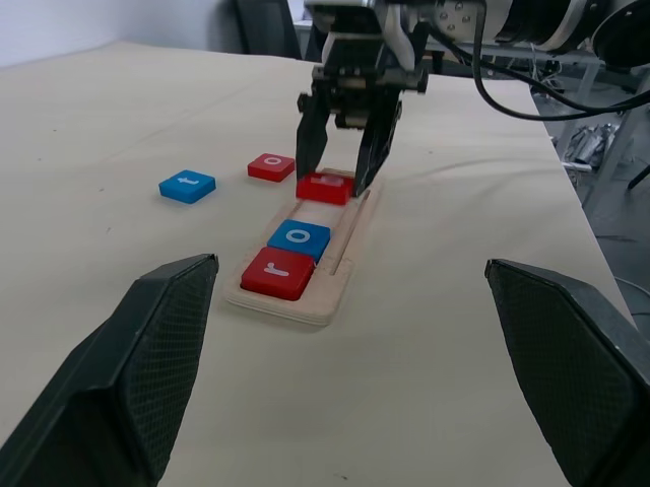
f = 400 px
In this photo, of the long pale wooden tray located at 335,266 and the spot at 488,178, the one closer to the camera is the long pale wooden tray located at 335,266.
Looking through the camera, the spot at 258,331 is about 20.3cm away.
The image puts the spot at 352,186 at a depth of 24.9cm.
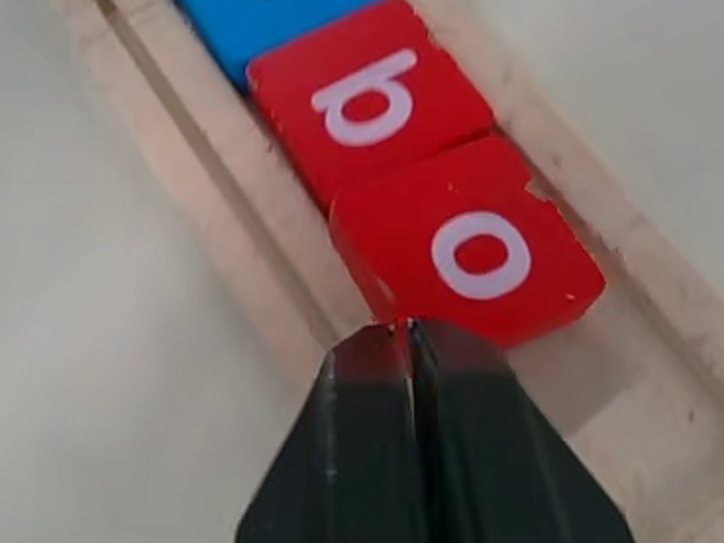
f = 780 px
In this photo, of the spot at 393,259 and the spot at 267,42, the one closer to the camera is the spot at 393,259.
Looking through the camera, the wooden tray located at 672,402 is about 11.4cm away.
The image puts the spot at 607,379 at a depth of 11.6cm.
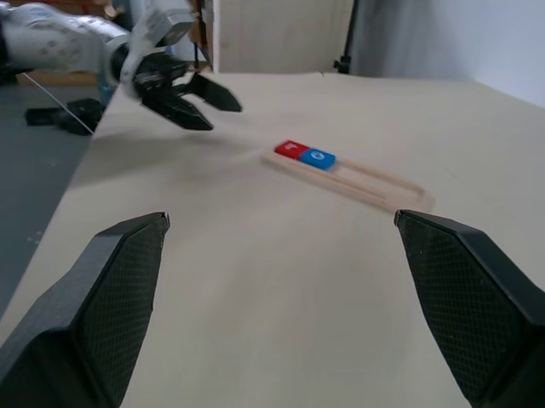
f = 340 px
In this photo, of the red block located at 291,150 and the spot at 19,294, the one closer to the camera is the spot at 19,294.
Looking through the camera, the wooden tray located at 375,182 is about 36.2cm away.
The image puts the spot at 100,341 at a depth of 6.1cm.
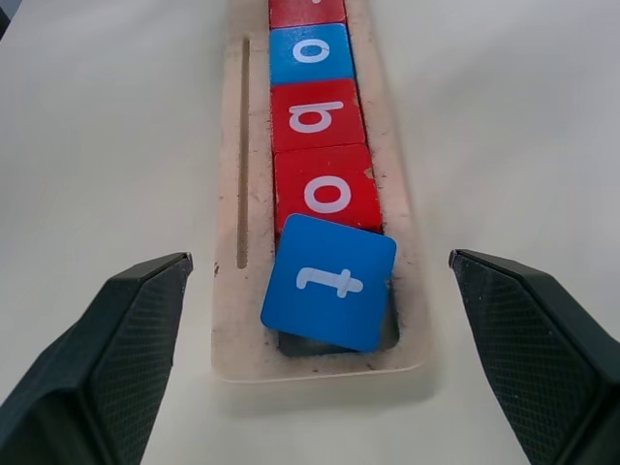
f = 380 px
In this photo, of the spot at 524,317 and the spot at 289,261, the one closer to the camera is the spot at 524,317.
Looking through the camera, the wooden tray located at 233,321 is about 11.2cm away.
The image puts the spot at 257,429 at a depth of 10.9cm.
